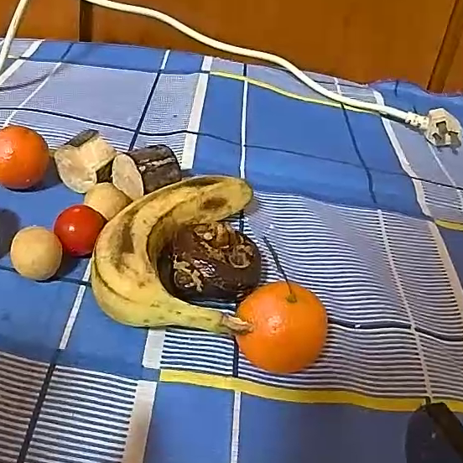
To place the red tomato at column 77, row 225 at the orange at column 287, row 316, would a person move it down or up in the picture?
Down.
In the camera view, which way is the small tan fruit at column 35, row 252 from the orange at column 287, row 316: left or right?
Left.
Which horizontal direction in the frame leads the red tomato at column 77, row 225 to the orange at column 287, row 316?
Right.
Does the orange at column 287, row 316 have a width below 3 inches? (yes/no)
Yes.
